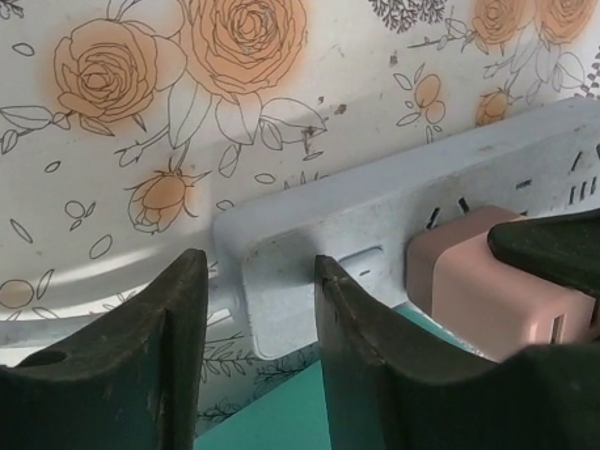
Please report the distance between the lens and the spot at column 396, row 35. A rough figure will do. 17 cm
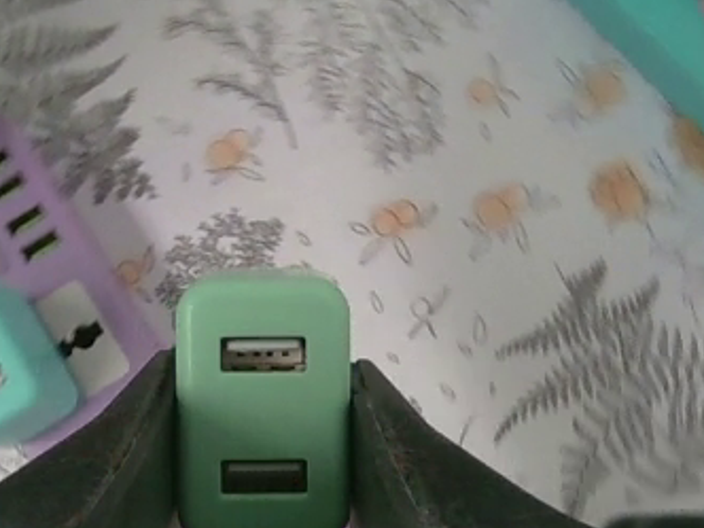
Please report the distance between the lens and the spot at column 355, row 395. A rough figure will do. 12 cm
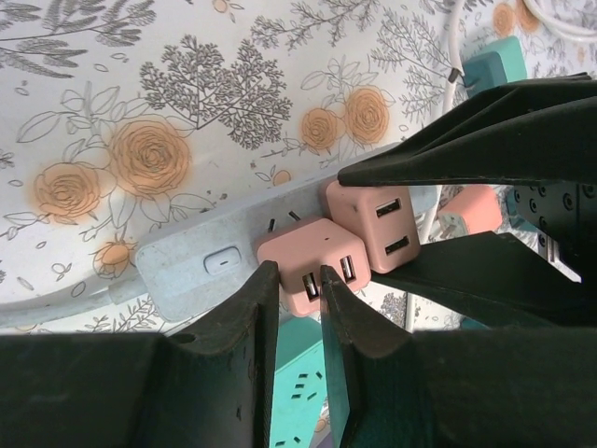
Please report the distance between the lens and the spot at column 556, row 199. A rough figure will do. 14 cm
